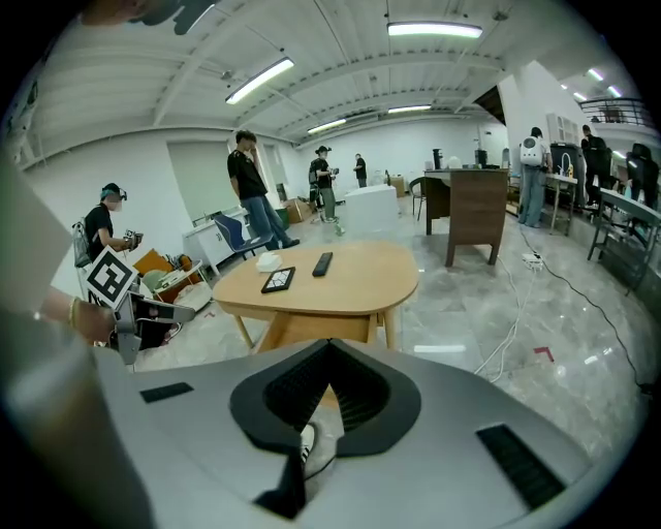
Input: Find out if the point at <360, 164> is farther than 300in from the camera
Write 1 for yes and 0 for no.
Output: 0
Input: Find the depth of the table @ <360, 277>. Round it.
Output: 21in
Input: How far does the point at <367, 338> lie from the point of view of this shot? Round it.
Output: 17in
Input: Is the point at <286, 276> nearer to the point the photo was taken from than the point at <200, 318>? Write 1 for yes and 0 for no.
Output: 1
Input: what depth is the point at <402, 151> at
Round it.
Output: 157in
